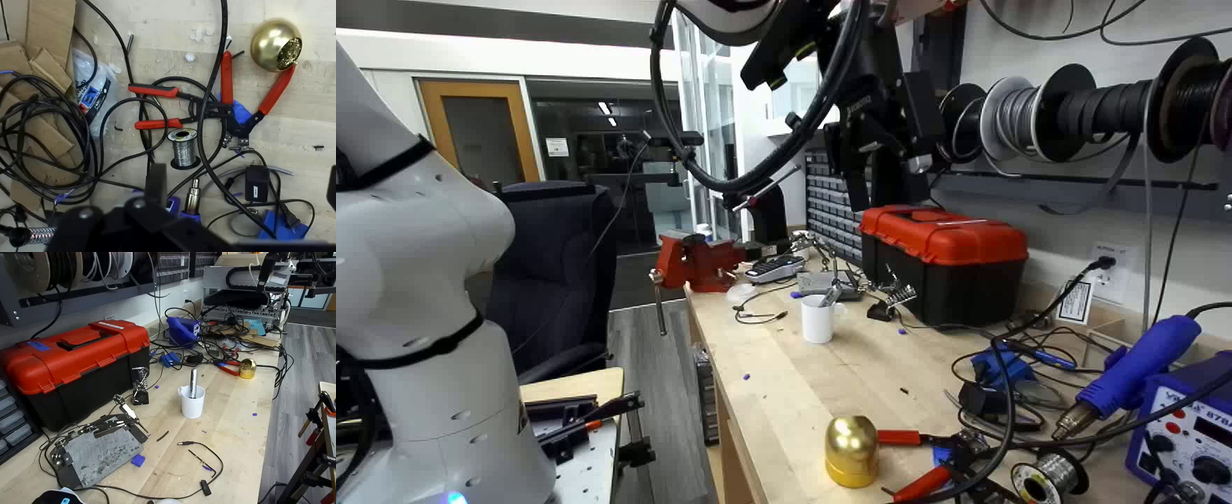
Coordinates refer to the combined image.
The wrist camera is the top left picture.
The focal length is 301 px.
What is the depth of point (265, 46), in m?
0.385
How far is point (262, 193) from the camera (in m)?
0.508
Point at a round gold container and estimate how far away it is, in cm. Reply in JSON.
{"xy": [270, 40], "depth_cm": 37.9}
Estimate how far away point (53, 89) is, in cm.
48.7
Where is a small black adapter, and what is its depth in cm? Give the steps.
Location: (257, 181)
Edge pixels: (245, 183), (270, 185)
Size in pixels = sqrt((270 - 245)**2 + (185 - 183)**2) = 25 px
Physical size ~ 4.0 cm
Distance = focal length * physical size / size in pixels = 301 * 4.0 / 25 = 48.2 cm
